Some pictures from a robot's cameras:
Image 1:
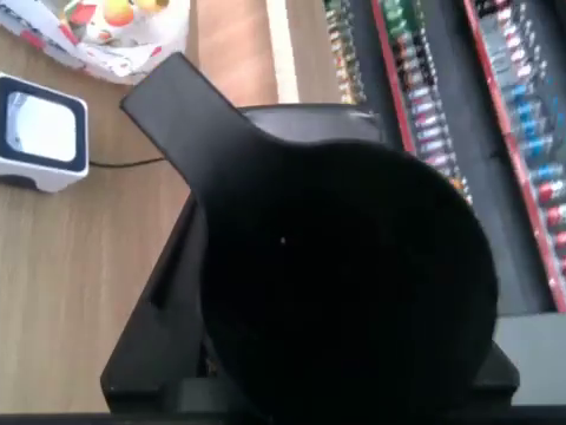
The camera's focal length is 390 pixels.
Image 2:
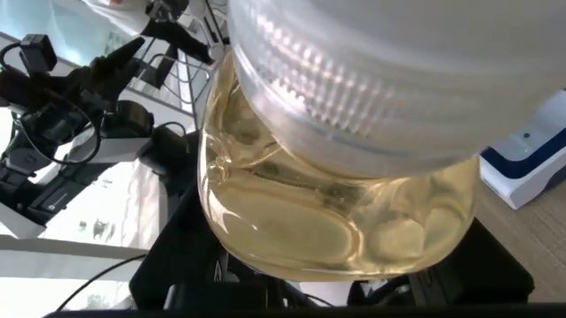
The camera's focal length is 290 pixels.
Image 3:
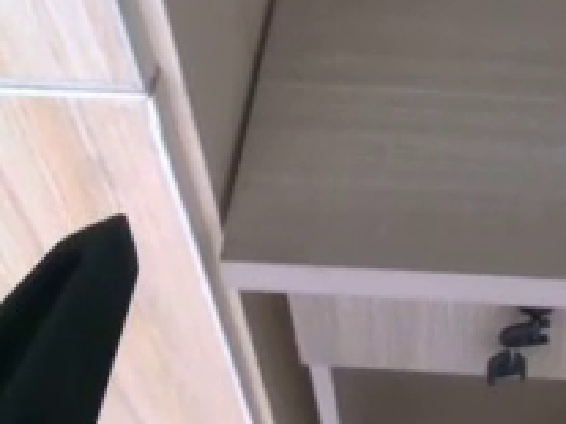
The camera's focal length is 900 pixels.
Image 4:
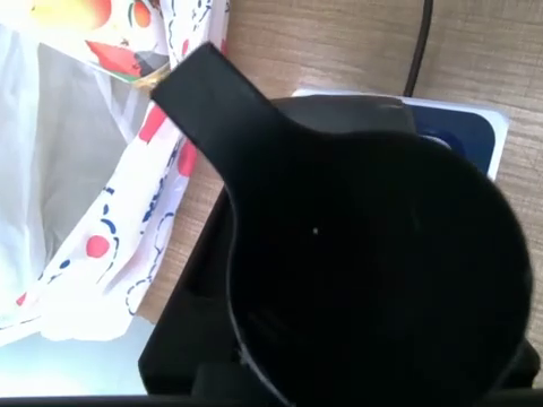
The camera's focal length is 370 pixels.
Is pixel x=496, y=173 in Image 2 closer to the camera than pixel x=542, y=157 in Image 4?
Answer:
No.
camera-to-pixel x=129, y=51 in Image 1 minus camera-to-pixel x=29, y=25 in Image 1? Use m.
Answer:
0.099
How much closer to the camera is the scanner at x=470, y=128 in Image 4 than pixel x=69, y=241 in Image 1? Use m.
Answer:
0.292
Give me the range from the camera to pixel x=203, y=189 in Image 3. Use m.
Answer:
0.486
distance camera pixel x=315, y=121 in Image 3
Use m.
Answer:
0.538
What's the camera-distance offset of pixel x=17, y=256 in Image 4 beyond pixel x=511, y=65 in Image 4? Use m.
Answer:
0.102
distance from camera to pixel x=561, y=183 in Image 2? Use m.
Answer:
0.263
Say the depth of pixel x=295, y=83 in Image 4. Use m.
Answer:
0.243
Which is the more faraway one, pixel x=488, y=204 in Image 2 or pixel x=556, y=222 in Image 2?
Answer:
pixel x=488, y=204 in Image 2
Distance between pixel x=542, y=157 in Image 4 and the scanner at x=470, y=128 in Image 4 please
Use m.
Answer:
0.074
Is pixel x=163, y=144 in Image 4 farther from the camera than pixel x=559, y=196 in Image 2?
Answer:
No.
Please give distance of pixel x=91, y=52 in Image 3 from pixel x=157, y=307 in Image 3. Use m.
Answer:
0.206
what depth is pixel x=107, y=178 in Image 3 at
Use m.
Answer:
0.461
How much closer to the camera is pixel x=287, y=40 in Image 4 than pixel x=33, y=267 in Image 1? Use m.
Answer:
0.139
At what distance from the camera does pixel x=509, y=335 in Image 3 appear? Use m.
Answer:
0.497
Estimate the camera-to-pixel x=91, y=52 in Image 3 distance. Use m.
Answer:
0.393
